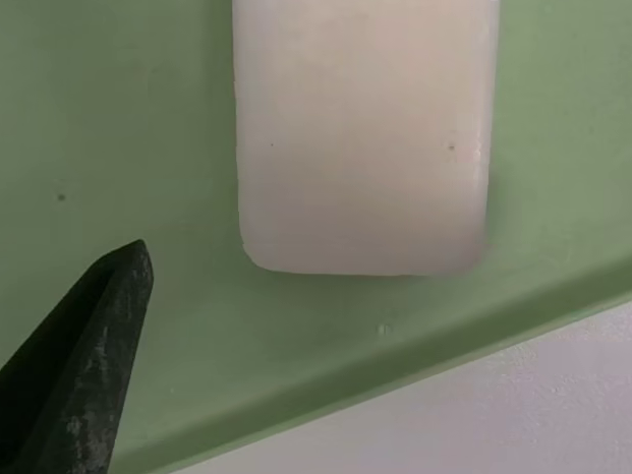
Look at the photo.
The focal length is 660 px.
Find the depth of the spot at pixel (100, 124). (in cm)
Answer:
18.3
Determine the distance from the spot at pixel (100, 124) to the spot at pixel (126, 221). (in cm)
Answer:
2.7
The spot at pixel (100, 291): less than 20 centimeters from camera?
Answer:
Yes.
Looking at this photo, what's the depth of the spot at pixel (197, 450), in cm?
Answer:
19.7
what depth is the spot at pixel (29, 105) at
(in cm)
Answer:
18.4
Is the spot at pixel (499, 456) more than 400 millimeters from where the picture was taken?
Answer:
No.
